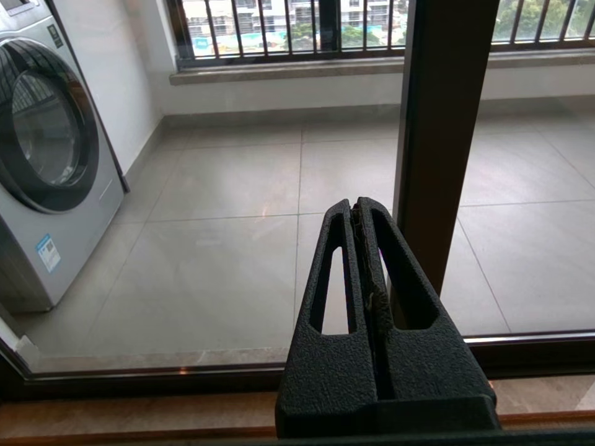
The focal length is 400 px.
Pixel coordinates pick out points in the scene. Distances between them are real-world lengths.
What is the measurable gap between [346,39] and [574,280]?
1.547 metres

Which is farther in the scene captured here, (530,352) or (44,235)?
(44,235)

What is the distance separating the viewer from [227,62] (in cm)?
220.5

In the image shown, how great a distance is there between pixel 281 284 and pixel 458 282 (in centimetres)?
57.0

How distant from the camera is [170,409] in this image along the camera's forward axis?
3.161 feet

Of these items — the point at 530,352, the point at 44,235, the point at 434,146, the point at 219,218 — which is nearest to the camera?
the point at 434,146

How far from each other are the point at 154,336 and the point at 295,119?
1.380m

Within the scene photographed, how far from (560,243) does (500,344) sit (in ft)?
2.364

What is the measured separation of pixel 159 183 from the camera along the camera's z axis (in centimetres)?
183.9

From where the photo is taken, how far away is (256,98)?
2.180m

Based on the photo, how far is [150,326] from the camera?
1.248 metres

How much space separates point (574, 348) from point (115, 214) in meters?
1.619

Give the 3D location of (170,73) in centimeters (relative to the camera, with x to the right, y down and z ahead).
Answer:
(-67.4, -79.5, 214.7)

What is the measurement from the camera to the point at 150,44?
2001 mm

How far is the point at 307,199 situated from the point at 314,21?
3.370 feet

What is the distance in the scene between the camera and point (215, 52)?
2.222 metres

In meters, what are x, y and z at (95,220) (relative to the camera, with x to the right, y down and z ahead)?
(-0.693, -0.008, 1.408)

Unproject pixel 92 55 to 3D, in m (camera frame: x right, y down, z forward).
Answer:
(-0.756, -0.620, 1.508)

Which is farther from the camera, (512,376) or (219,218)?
(219,218)

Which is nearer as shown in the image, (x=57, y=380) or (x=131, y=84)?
(x=57, y=380)

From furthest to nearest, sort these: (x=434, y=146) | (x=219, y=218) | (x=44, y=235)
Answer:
(x=219, y=218) > (x=44, y=235) > (x=434, y=146)

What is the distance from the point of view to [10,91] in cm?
103.8

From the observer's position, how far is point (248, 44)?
2.178 metres
